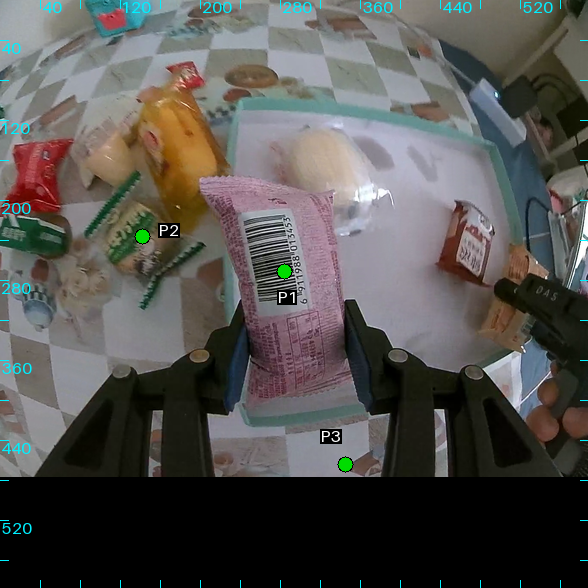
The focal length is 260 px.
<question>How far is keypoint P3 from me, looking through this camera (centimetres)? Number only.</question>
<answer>15.3</answer>
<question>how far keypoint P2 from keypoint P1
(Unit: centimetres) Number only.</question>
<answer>11.4</answer>
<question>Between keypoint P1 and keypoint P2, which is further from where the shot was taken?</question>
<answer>keypoint P2</answer>
